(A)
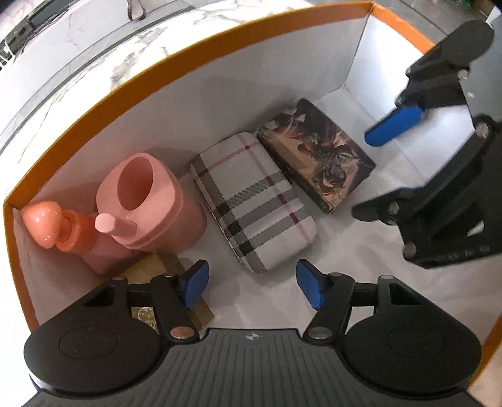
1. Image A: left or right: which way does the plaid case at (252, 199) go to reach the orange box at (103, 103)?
left
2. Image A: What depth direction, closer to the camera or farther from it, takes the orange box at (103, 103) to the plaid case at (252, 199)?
farther
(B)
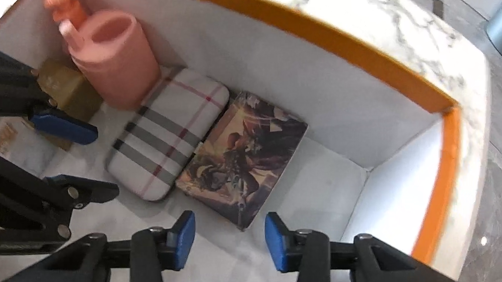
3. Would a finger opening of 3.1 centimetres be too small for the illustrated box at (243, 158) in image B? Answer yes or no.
Yes
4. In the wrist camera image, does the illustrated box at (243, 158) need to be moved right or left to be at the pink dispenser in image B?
left
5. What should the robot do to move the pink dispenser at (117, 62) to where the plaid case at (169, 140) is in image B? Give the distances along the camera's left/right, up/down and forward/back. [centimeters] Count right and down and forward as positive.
+3.6, +5.5, +2.0
